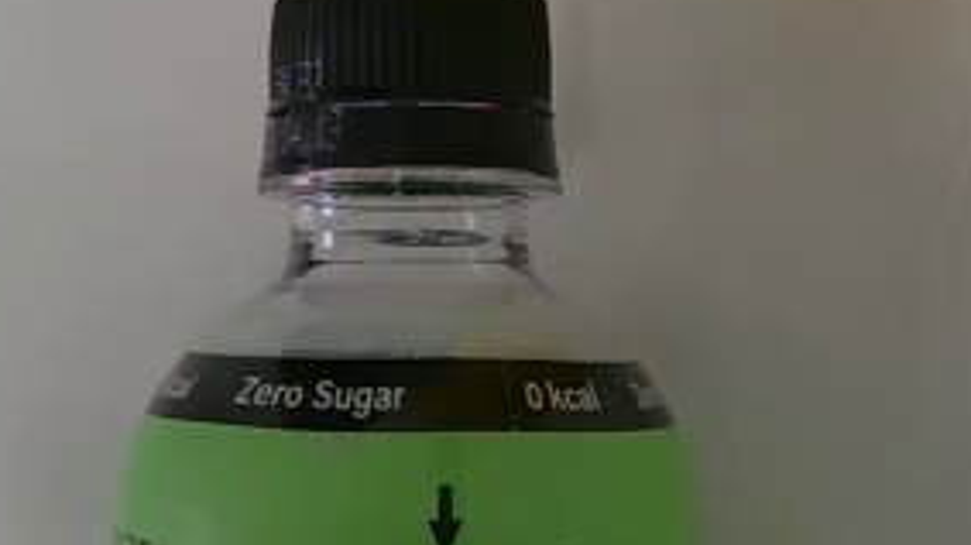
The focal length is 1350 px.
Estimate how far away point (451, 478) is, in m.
0.119
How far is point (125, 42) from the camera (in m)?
0.192
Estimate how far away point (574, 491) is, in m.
0.122
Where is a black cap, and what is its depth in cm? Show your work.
Pixel: (348, 70)
Edges: (272, 71), (550, 71)
Apparent size = 550 - 272 = 278 px
Real size ≈ 2.9 cm
Depth = focal length * real size / apparent size = 1350 * 2.9 / 278 = 14.1 cm
